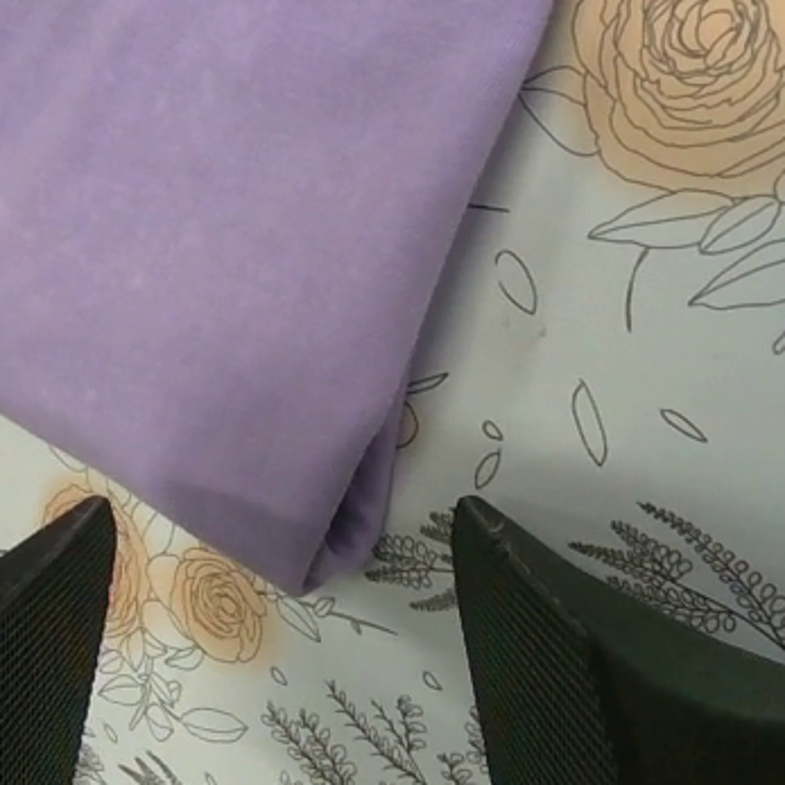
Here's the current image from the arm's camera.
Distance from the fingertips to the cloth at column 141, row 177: 3 in.
